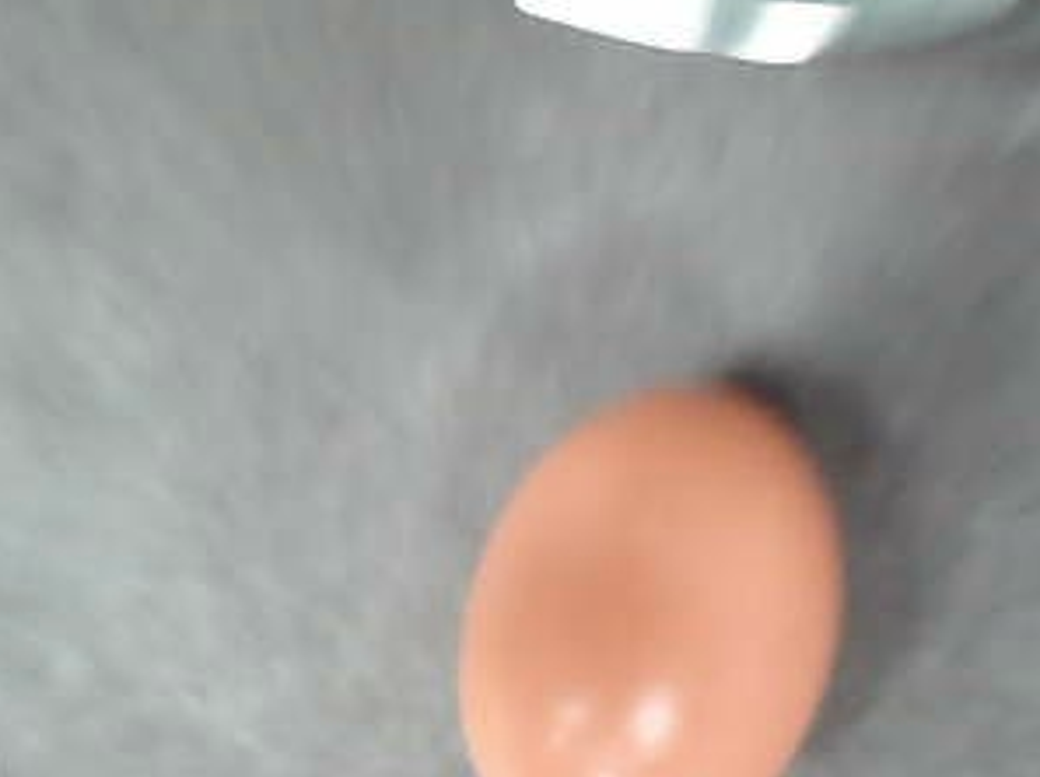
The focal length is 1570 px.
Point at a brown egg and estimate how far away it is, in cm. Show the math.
Position in the image: (656, 603)
Opposite edges: (463, 631), (838, 631)
Apparent size = 838 - 463 = 375 px
True size ≈ 4.4 cm
Depth = focal length · true size / apparent size = 1570 · 4.4 / 375 = 18.4 cm
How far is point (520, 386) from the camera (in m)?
0.216
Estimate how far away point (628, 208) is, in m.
0.214
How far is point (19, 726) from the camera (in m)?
0.226
